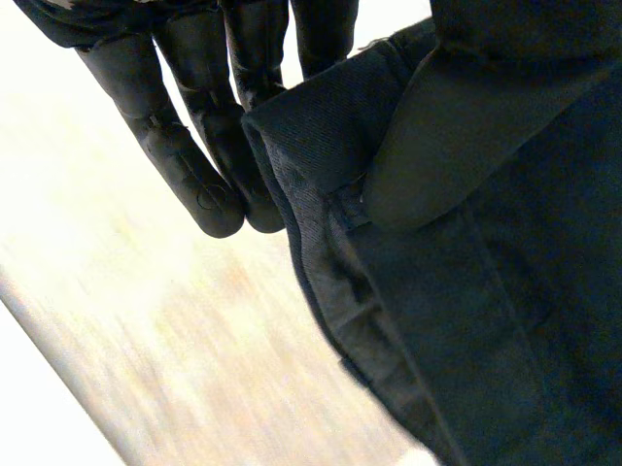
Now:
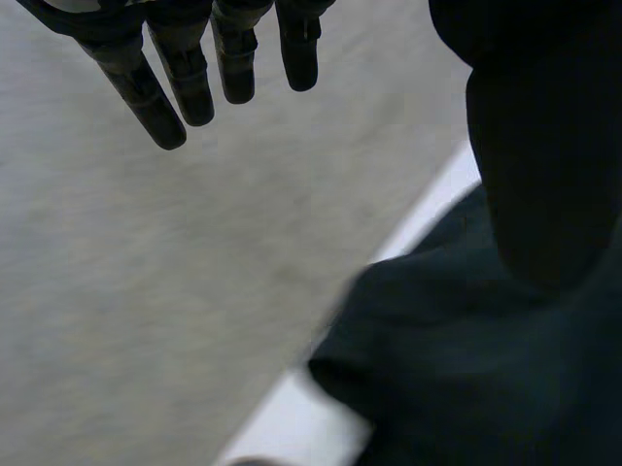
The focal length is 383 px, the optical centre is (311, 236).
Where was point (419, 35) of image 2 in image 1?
out of view
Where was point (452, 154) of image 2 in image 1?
out of view
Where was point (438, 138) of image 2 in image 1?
out of view
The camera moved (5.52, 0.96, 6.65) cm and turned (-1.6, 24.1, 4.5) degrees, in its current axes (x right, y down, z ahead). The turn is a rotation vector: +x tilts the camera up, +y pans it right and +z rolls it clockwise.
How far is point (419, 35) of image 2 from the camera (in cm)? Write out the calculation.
Same point in image 1: out of view, so can't triangulate
Estimated depth ≈ 76.4 cm
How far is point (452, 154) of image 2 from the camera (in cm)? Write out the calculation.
Same point in image 1: out of view, so can't triangulate
Estimated depth ≈ 76.9 cm
